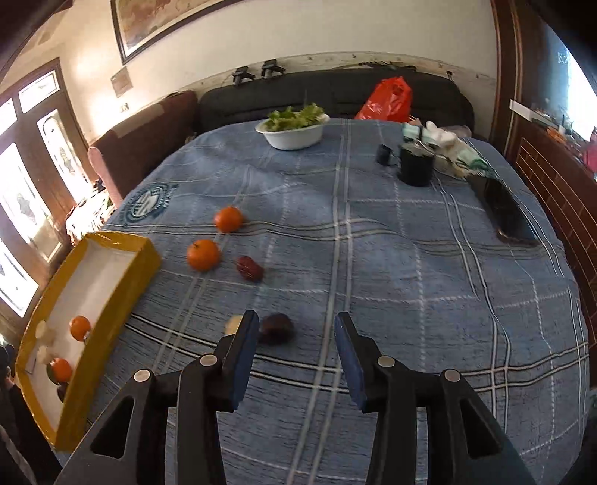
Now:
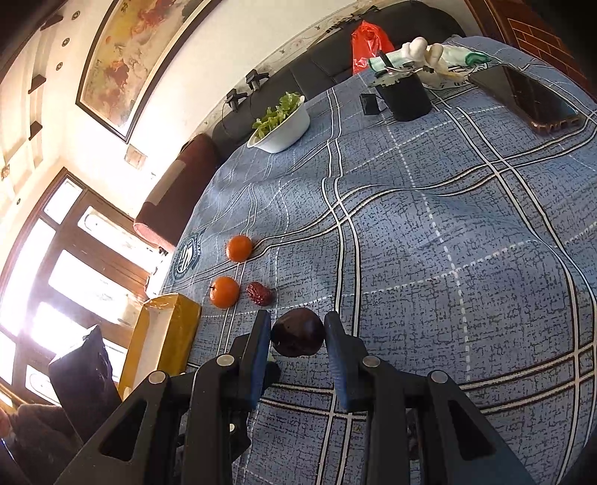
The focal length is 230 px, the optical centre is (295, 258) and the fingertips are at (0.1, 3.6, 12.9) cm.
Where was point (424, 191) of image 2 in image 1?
[413, 242]
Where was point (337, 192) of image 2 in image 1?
[348, 214]
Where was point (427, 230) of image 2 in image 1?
[411, 268]
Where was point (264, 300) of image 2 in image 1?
[253, 277]
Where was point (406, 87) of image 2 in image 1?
[423, 162]
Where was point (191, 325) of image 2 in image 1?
[148, 275]
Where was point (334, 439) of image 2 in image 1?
[318, 409]
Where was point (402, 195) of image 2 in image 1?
[402, 240]
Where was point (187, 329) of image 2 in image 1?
[143, 279]
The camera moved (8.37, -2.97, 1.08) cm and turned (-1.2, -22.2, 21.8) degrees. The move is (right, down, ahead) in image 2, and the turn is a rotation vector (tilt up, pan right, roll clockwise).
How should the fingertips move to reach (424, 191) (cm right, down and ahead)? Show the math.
In image 1: (413, 242)
Lens distortion: noticeable, but triangulation still works here
Corrected for the turn = (413, 242) rotated by (1.2, 22.2, -21.8) degrees = (537, 152)
Parallax in x = 537 − 424 = 113 px
Pixels from centre = 537 − 295 = 242 px
Depth = (focal length × move right − pixels from centre × move ahead) ÷ parallax = (230 × 8.37 − 242 × 1.08) ÷ 113 = (1925.1 − 261.36) ÷ 113 = 1663.74 ÷ 113 = 14.7 cm
Right of the camera ≈ 9.7 cm
Down from the camera ≈ -5.0 cm
From the fingertips = (right, down, depth) − fingertips = (9.7, -5.0, 14.7) − (0.1, 3.6, 12.9) = (9.6, -8.6, 1.8) cm
Is that point where the fingertips would close? no
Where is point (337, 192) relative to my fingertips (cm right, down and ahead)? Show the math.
In image 1: (348, 214)
Lens distortion: small
Corrected for the turn = (348, 214) rotated by (1.2, 22.2, -21.8) degrees = (428, 163)
Parallax in x = 428 − 337 = 91 px
Pixels from centre = 428 − 295 = 133 px
Depth = (focal length × move right − pixels from centre × move ahead) ÷ parallax = (230 × 8.37 − 133 × 1.08) ÷ 91 = (1925.1 − 143.64) ÷ 91 = 1781.46 ÷ 91 = 19.6 cm
Right of the camera ≈ 3.8 cm
Down from the camera ≈ -5.9 cm
From the fingertips = (right, down, depth) − fingertips = (3.8, -5.9, 19.6) − (0.1, 3.6, 12.9) = (3.7, -9.5, 6.7) cm
Is that point where the fingertips would close? no
